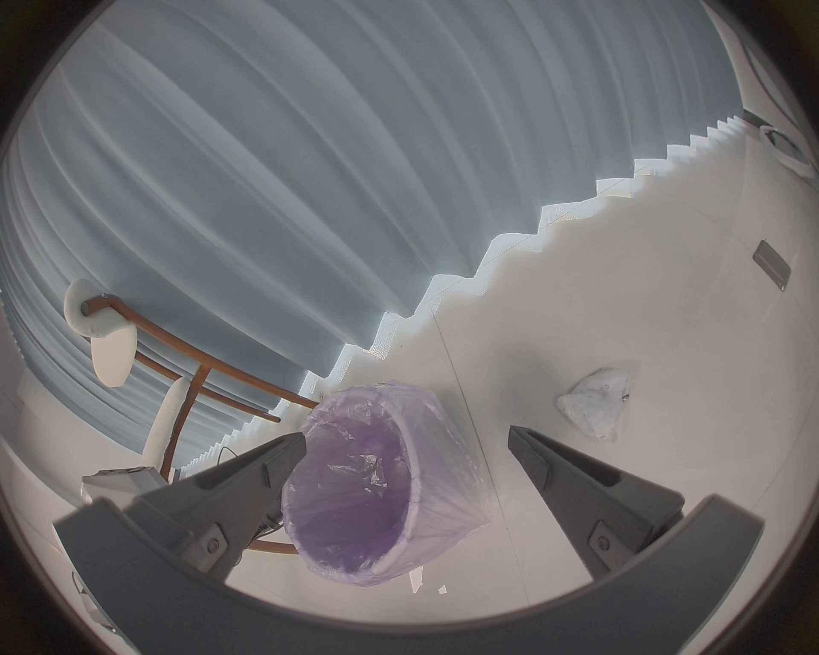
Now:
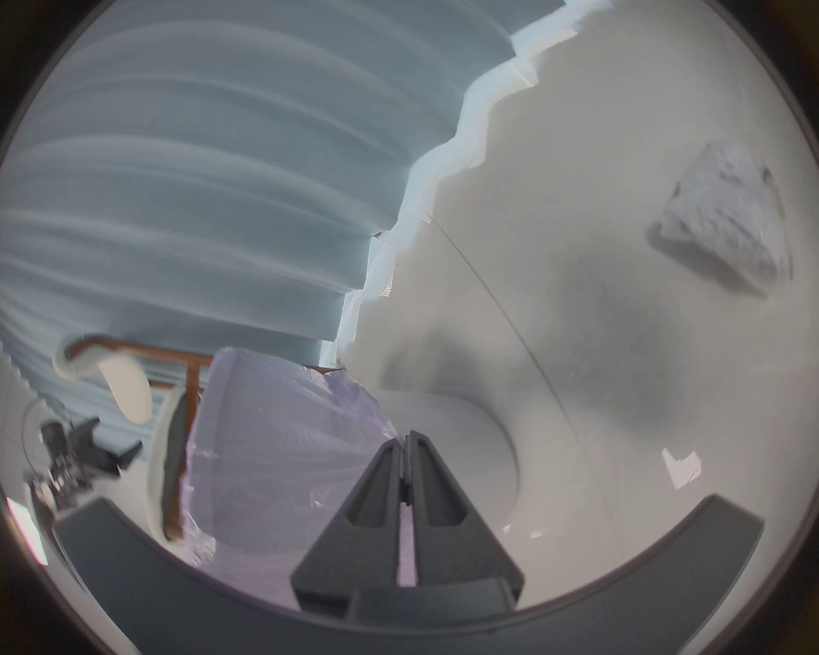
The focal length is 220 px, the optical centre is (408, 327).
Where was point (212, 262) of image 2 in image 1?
[248, 279]
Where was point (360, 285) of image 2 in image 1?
[365, 345]
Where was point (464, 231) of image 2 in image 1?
[458, 348]
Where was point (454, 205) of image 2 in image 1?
[455, 325]
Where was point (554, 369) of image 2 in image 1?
[488, 445]
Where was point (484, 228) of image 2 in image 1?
[471, 353]
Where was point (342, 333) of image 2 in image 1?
[333, 374]
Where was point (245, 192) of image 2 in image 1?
[309, 245]
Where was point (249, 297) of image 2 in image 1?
[270, 321]
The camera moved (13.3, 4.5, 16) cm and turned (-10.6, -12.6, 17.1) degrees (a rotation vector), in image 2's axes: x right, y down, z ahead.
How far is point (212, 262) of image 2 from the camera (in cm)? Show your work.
In image 1: (248, 279)
Lens distortion: too large to triangulate
Depth ≈ 42.1 cm
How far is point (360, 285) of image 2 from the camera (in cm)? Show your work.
In image 1: (365, 345)
Lens distortion: small
Without the rotation = (365, 345) rotated by (10.6, 12.6, -17.1) degrees = (414, 309)
Disparity in x = 414 - 360 = 54 px
Pixels from centre = 414 - 408 = 6 px
Depth = (focal length * move right - pixels from centre * move ahead) / disparity = (220 * 13.3 - 6 * 16) / 54 = (2926 - 96) / 54 = 2830 / 54 = 52.4 cm
